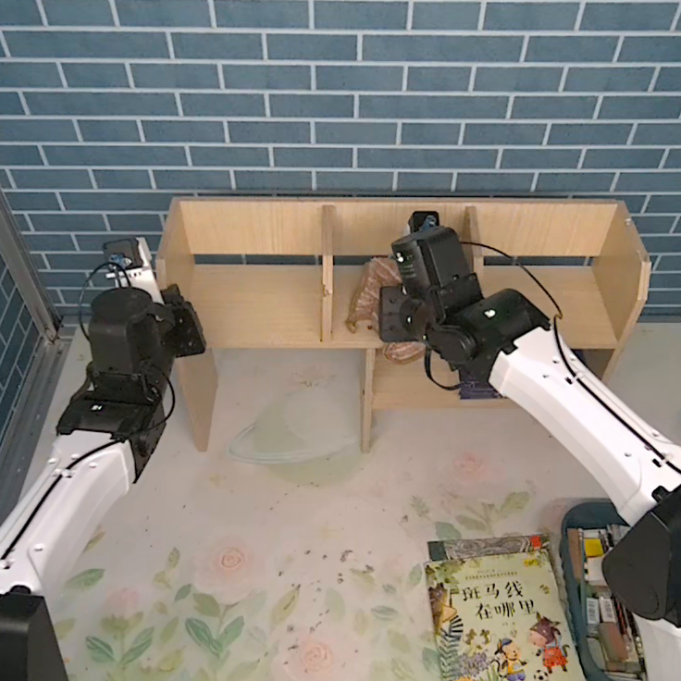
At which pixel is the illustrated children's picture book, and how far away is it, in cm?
(509, 650), 85.1 cm
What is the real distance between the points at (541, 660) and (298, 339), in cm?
50.1
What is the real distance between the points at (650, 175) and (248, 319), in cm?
65.8
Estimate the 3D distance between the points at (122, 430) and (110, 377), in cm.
6.5
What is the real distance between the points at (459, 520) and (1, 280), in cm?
83.0
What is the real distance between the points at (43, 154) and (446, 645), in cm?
90.1
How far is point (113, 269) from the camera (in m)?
0.683
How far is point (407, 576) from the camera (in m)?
0.926
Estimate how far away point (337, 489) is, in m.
1.011
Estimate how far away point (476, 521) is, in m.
0.985
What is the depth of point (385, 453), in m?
1.061
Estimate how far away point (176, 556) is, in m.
0.942
